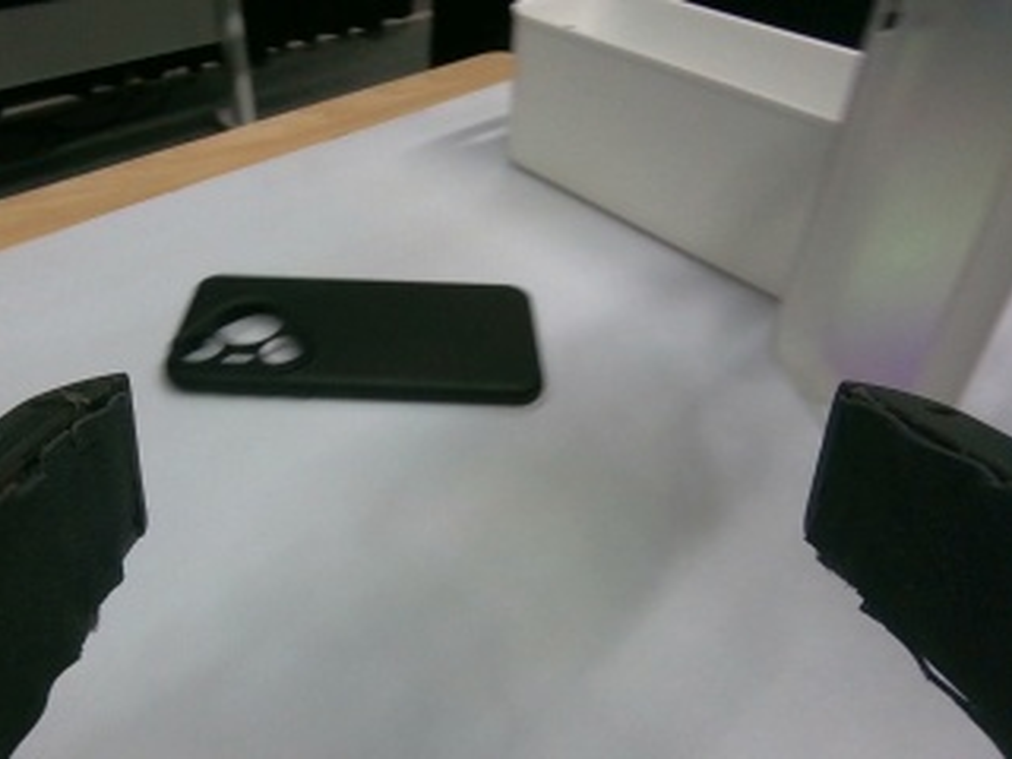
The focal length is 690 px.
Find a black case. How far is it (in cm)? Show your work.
Position in the image: (374, 336)
Edges: (179, 333), (536, 346)
Size in pixels = √((536 − 179)² + (346 − 333)²) = 357 px
Actual size ≈ 16.0 cm
Distance from the camera = focal length × actual size ÷ size in pixels = 690 × 16.0 ÷ 357 = 30.9 cm
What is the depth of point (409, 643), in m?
0.217
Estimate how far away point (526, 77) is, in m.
0.404
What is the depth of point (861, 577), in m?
0.083
